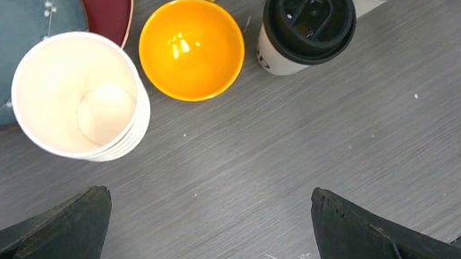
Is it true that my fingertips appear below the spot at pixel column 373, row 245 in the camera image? No.
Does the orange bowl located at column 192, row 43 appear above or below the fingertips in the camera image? In the camera image, the orange bowl located at column 192, row 43 is above the fingertips.
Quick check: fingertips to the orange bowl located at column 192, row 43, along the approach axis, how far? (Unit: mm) 273 millimetres in the pointing direction.
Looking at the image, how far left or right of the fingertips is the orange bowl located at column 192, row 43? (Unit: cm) 2.4 centimetres to the left.
